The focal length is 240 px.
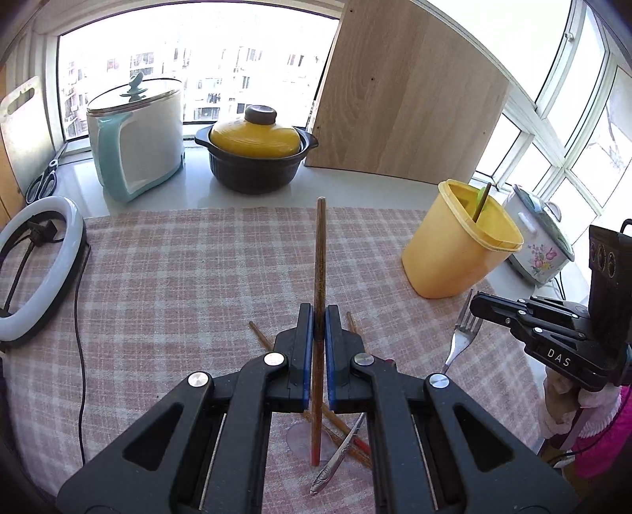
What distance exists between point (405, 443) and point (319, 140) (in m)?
0.470

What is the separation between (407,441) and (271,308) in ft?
0.738

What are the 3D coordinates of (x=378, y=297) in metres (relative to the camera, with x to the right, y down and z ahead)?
(0.080, 0.062, 0.304)

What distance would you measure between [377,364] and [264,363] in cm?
3.9

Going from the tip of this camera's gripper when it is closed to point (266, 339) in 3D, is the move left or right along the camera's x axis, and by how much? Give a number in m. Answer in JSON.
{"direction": "left", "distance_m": 0.050}

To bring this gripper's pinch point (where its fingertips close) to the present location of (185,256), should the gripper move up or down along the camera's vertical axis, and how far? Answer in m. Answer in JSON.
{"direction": "up", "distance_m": 0.026}

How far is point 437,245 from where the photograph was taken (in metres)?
0.277

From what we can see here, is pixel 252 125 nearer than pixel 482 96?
Yes

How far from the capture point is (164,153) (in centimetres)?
29.8

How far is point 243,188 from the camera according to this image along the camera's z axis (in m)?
0.350

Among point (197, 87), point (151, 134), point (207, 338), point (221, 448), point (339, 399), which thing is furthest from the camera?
point (197, 87)

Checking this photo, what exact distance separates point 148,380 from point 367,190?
18.60 inches

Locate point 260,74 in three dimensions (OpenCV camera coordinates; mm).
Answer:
(-118, -368, 408)

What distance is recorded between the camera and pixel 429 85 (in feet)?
1.295

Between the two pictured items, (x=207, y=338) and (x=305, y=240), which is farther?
(x=305, y=240)

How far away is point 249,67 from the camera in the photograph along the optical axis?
0.386 metres

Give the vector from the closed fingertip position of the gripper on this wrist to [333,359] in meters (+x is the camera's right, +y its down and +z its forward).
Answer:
(0.006, 0.004, -0.051)

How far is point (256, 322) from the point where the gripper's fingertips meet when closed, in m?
0.133

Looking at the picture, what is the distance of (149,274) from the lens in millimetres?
232

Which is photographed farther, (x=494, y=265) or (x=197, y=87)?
(x=197, y=87)

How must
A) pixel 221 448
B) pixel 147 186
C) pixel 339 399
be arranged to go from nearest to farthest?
pixel 221 448 → pixel 339 399 → pixel 147 186

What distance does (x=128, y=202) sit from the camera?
0.286m

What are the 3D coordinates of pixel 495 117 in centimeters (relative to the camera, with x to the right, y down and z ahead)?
(52.5, -38.8, 49.0)

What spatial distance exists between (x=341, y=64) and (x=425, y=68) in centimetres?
19.1

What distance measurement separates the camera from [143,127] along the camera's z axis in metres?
0.232

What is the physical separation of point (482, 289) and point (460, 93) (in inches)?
17.83

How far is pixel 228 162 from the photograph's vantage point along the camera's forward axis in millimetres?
305
